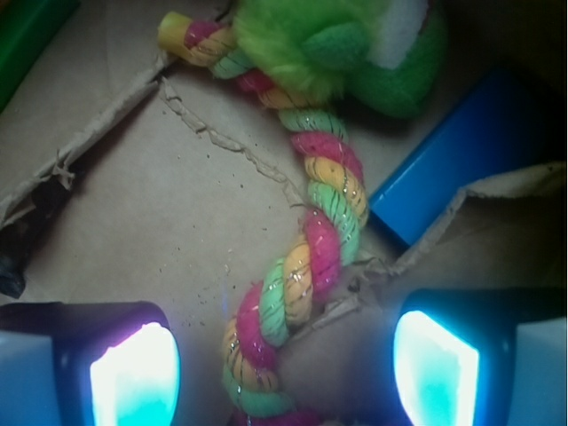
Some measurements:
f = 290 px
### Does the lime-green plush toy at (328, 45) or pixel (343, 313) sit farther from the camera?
pixel (343, 313)

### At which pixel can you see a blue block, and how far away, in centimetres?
(453, 169), 8.7 centimetres

